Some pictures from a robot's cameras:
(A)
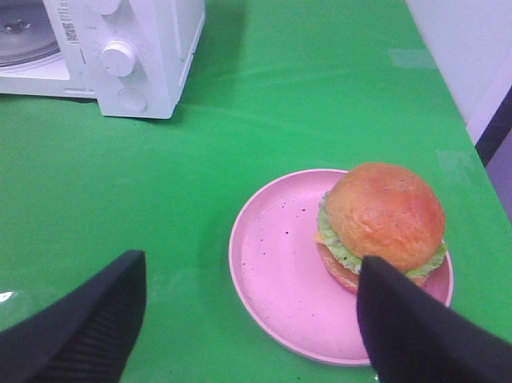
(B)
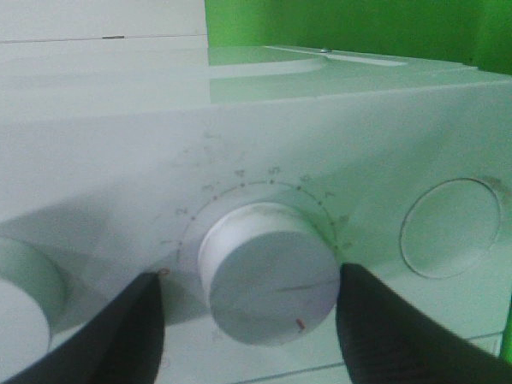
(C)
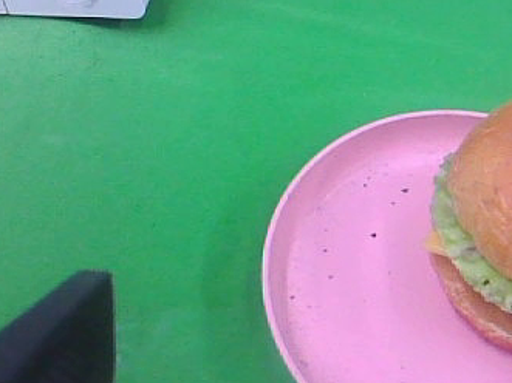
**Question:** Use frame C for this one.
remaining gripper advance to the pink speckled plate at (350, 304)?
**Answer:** 0.241 m more.

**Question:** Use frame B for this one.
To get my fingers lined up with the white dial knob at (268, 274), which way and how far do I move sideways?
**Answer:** 0.007 m to the right, roughly.

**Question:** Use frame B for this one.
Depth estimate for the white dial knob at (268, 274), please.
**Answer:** 0.110 m or so.

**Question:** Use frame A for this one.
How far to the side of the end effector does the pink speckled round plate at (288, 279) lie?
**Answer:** 0.036 m to the right or so.

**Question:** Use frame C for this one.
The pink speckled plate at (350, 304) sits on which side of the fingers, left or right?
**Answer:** Right, no doubt.

